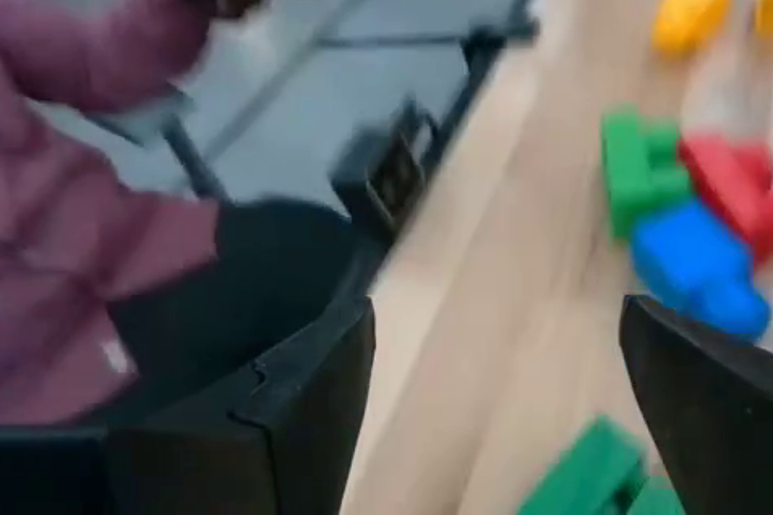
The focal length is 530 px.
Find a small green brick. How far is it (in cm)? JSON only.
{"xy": [595, 475], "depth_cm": 16.9}
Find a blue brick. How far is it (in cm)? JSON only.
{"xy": [692, 261], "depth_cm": 21.1}
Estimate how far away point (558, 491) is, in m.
0.169
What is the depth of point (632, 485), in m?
0.168
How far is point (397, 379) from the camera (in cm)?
25.2
